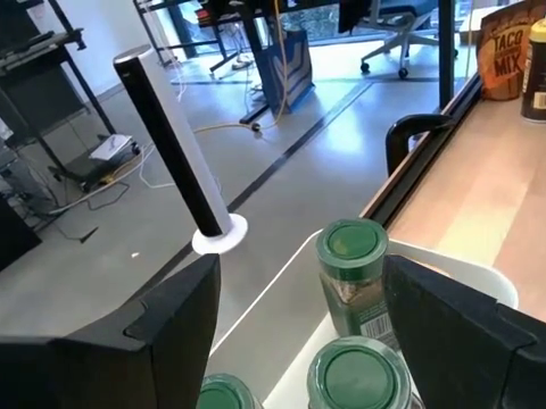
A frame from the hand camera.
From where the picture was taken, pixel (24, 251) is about 7 feet away.
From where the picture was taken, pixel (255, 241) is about 6 feet away.
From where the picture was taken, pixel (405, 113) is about 8 feet away.
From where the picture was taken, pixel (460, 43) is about 9 feet away.
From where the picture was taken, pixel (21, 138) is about 9 feet away.
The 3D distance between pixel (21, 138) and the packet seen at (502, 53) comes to 11 feet.
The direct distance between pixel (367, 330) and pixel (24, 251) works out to 9 feet.
